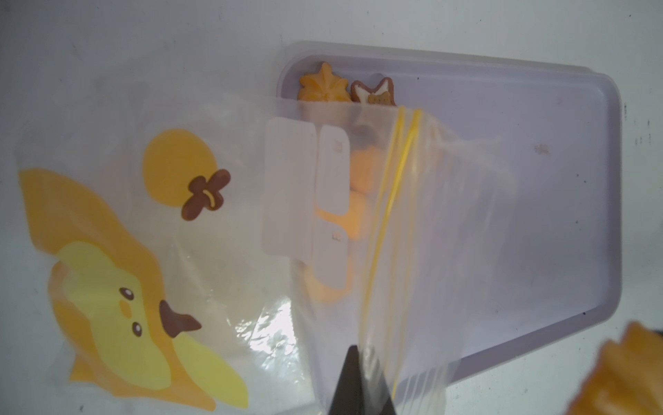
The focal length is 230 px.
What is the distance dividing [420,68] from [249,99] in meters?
0.148

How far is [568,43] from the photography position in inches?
10.50

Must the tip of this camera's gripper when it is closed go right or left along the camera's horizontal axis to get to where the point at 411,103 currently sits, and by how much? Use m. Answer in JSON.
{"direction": "right", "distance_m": 0.055}

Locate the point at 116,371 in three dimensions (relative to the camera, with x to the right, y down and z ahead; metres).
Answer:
(-0.145, 0.087, 0.143)

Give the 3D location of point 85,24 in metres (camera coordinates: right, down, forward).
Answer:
(-0.159, -0.111, 0.141)

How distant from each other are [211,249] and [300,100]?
0.119 m

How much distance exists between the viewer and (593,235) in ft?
0.950

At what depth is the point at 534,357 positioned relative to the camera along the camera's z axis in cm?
26.9

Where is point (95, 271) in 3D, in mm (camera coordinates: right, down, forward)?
(-147, 28, 134)

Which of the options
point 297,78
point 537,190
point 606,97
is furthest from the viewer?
point 606,97

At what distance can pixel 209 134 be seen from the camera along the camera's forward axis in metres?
0.156

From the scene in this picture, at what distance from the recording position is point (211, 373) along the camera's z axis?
0.161 metres

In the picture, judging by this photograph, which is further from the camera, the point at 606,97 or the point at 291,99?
the point at 606,97

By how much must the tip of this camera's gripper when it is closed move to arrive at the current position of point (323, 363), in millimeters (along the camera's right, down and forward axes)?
(-21, 58, 92)

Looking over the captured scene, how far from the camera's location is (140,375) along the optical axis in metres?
0.147

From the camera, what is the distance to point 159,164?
5.75 inches

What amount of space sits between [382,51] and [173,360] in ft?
0.872

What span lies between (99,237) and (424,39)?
27.8 centimetres

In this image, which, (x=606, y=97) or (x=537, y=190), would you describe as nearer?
(x=537, y=190)

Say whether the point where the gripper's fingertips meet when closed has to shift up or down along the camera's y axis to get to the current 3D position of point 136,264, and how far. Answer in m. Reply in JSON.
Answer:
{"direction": "up", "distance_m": 0.025}

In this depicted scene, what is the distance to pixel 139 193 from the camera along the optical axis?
14.3 cm

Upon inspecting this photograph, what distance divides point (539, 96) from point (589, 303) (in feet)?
0.814

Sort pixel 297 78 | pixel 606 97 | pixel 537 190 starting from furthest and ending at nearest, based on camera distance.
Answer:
pixel 606 97
pixel 537 190
pixel 297 78

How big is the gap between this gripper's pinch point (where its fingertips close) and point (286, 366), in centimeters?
11.2

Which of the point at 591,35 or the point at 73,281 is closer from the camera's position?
the point at 73,281

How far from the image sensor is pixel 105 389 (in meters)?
0.145

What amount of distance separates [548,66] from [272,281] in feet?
1.156
